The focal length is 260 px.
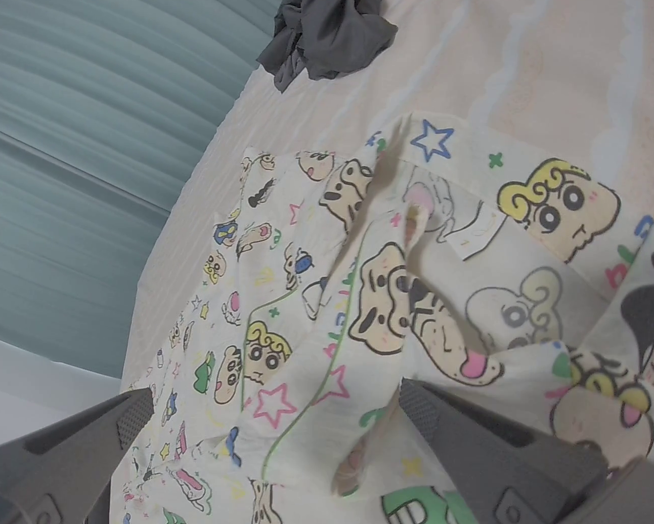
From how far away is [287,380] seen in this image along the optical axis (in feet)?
0.444

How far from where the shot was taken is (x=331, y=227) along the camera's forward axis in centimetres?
16.7

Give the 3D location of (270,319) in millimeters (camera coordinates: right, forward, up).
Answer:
(-39, 182, -41)

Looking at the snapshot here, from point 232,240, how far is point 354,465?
27.5 centimetres

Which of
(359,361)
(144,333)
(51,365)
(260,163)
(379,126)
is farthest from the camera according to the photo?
(51,365)

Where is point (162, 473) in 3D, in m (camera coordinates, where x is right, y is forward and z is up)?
(-0.155, 0.185, -0.219)

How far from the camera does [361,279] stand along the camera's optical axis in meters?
0.138

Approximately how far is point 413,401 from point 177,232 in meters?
0.812

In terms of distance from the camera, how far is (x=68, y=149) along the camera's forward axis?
0.887 meters

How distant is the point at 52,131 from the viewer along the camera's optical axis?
31.33 inches

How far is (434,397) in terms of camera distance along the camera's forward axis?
0.252 ft

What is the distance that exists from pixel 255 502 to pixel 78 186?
1.689 metres

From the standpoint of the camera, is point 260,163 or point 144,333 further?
point 144,333

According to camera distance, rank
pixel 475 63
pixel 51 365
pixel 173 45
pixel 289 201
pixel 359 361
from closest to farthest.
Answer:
pixel 359 361 → pixel 475 63 → pixel 289 201 → pixel 173 45 → pixel 51 365

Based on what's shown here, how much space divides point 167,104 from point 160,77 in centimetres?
15.2

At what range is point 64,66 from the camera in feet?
2.250

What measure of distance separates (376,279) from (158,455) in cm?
34.1

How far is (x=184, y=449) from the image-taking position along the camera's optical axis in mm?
201

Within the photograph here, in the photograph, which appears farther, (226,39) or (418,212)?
(226,39)

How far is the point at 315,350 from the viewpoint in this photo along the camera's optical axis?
140 millimetres

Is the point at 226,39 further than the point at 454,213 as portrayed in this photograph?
Yes

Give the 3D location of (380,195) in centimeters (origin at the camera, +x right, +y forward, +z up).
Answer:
(3.4, 16.2, 4.1)

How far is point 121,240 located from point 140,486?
5.121 ft
